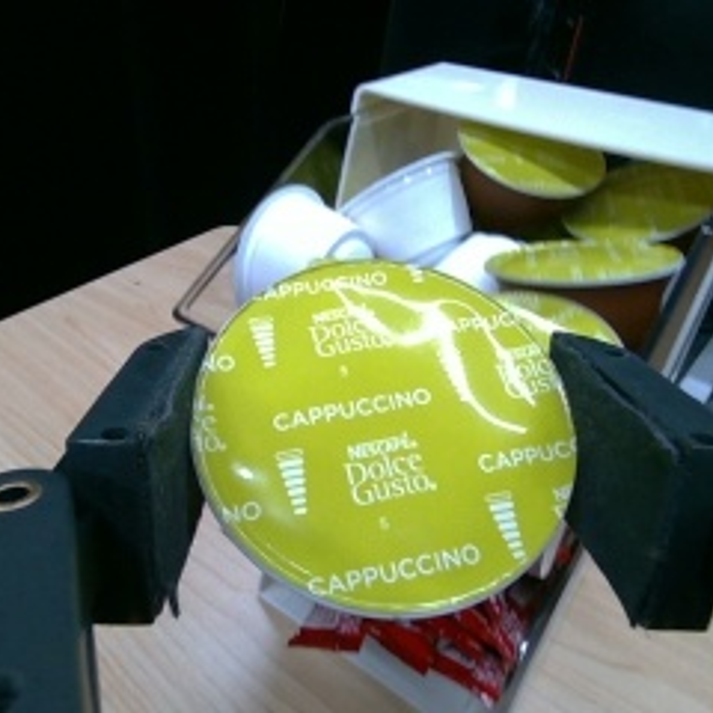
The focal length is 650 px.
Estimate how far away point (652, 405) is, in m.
0.078
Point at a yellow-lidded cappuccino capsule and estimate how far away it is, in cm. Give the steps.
Position in the image: (387, 450)
Edges: (194, 439), (574, 439)
Span in pixels = 574 - 194 = 380 px
Real span: about 5.4 cm
Distance from the camera = focal length * real span / span in pixels = 650 * 5.4 / 380 = 9.2 cm
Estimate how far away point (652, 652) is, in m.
0.328
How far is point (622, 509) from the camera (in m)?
0.080
